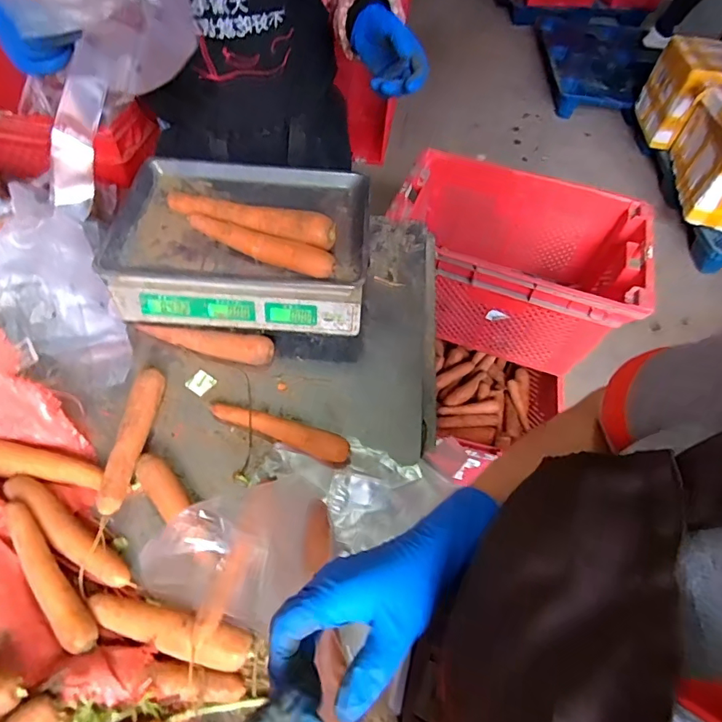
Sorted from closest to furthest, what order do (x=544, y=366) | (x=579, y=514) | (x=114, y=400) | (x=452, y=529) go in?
(x=579, y=514) → (x=452, y=529) → (x=114, y=400) → (x=544, y=366)

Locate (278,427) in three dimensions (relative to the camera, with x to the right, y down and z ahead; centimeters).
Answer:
(-10.2, 8.2, 58.4)

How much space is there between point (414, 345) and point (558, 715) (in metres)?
0.557

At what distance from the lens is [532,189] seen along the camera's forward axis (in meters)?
1.285

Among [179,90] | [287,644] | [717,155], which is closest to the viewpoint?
[287,644]

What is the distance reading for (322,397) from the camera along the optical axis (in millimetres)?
645

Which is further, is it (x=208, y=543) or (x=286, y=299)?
(x=286, y=299)

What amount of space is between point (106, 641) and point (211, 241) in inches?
18.31

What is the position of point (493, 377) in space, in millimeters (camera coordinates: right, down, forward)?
(417, 51, 1491)

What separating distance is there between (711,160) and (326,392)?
2057 millimetres

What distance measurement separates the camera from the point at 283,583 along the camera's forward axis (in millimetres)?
423

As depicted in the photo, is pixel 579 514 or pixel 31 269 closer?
pixel 579 514

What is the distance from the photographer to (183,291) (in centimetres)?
60.9

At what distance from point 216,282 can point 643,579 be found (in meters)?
0.542

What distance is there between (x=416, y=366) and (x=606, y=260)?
879 mm

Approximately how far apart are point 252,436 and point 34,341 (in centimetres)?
33.4

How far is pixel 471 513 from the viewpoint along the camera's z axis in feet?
1.108

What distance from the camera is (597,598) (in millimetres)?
198

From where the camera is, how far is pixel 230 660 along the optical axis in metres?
0.432

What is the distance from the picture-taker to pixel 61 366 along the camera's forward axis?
638mm

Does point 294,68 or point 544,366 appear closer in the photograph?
point 294,68

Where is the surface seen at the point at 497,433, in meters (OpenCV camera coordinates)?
(0.373, 0.198, 1.296)

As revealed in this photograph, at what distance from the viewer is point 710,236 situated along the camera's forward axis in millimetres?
1948
